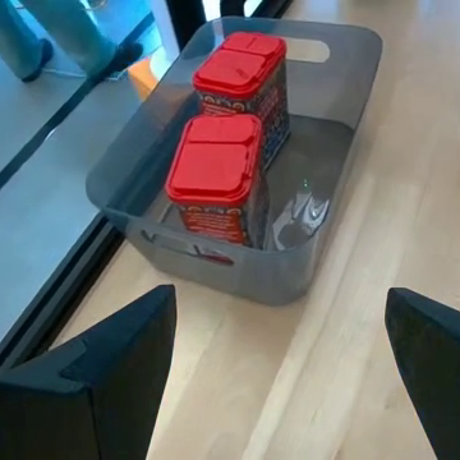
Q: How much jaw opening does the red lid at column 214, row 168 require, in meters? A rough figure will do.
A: Somewhere near 0.05 meters.
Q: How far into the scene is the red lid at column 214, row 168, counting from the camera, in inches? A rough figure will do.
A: 9 inches or so.
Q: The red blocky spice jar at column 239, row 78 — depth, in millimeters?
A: Somewhere near 271 millimeters.
